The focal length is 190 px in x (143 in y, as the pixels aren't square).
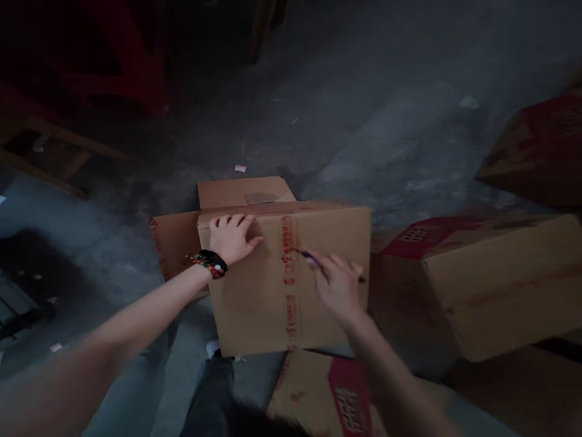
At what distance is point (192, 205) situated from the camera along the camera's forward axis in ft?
2.33

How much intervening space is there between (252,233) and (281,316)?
30.8cm

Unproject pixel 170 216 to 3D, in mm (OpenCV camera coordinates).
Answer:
(-389, -10, 549)

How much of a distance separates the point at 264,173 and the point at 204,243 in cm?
56.3

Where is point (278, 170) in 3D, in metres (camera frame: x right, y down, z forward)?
(-0.051, -0.267, 0.846)

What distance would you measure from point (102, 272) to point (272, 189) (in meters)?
0.86

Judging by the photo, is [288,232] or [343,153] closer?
[288,232]

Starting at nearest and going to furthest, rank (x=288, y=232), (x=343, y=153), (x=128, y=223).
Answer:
(x=288, y=232), (x=128, y=223), (x=343, y=153)

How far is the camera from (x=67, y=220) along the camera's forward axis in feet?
1.63

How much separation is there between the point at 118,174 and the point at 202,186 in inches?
13.67

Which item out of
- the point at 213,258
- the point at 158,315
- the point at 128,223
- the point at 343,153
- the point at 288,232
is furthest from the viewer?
the point at 343,153

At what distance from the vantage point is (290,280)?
1.563 feet

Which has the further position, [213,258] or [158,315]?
[213,258]

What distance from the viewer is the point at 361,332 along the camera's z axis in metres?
0.30

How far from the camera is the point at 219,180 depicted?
2.418 feet

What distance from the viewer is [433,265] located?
0.71 meters

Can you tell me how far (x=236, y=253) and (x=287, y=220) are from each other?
15.5cm

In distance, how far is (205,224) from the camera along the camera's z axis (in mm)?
355

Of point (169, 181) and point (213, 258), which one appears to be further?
point (169, 181)

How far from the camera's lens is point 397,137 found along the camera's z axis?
109.0 cm

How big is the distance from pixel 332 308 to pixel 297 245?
0.16 metres

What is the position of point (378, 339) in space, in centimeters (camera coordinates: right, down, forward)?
(10.1, 20.5, 30.6)

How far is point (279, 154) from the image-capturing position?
33.38 inches
